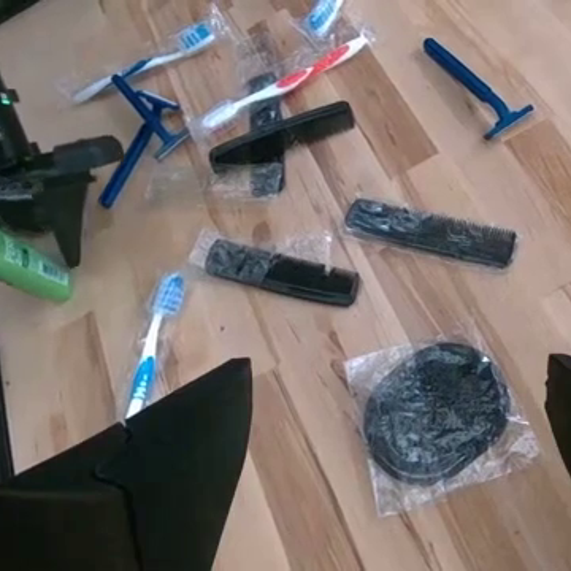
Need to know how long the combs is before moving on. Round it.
Approx. 13 centimetres.
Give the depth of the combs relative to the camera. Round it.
Approx. 37 centimetres.
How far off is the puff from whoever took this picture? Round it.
Approx. 33 centimetres.
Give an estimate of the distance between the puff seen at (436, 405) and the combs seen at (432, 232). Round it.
Approx. 12 centimetres.
